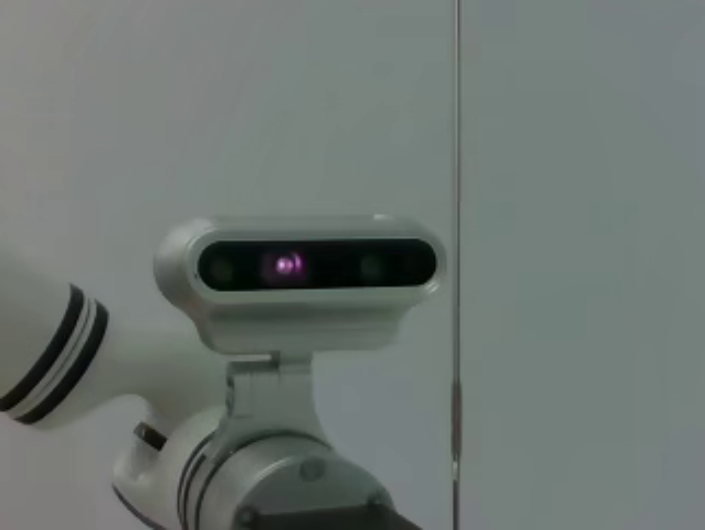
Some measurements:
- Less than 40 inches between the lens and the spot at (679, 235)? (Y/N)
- Y.
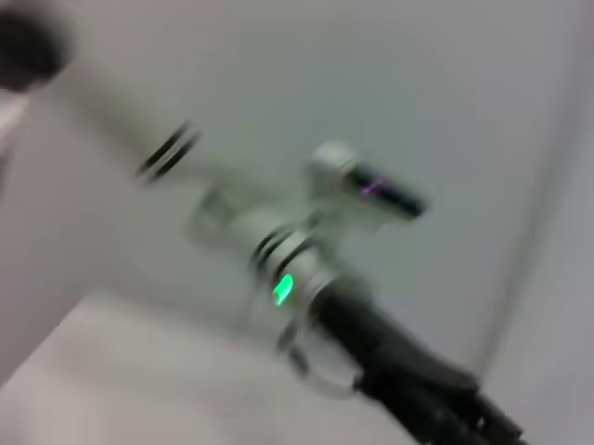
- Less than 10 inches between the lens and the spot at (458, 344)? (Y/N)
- N.
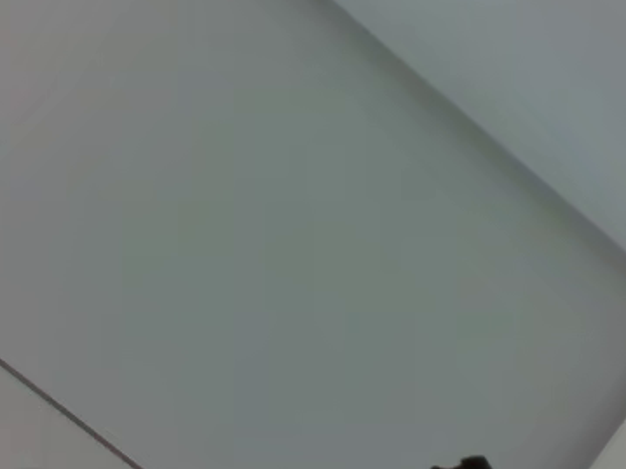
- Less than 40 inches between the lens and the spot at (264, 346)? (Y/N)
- Y.
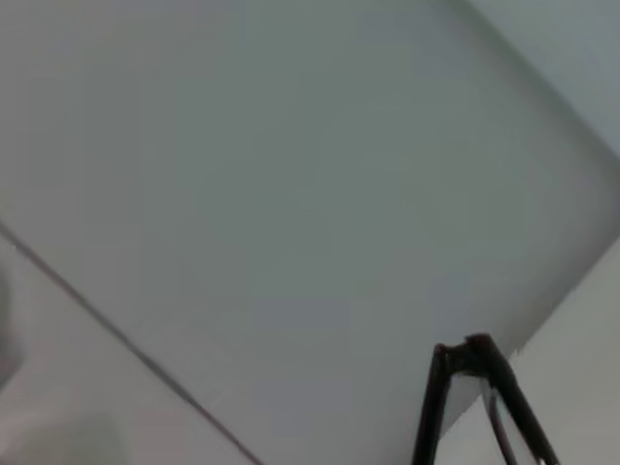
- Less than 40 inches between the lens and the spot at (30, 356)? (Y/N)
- Y.
